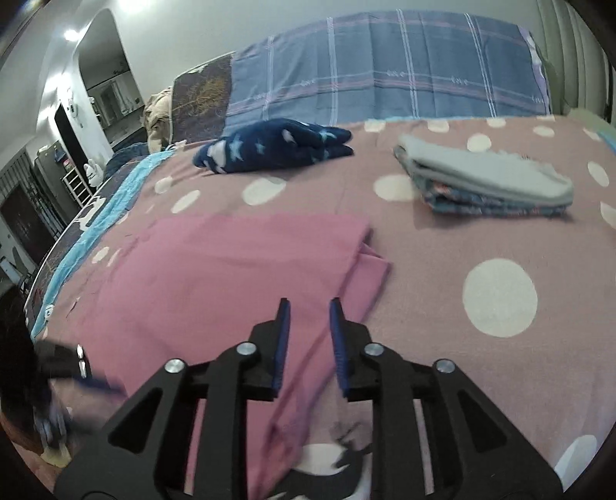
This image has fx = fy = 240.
Comparing the surface at (160,332) and the blue plaid cover @ (385,69), the smaller distance from the camera belongs to the surface at (160,332).
The dotted mauve bedspread @ (481,250) has a depth from the camera of 17.0 cm.
The pink garment @ (230,269) and the surface at (249,273) sit about 2.7 cm from each other.
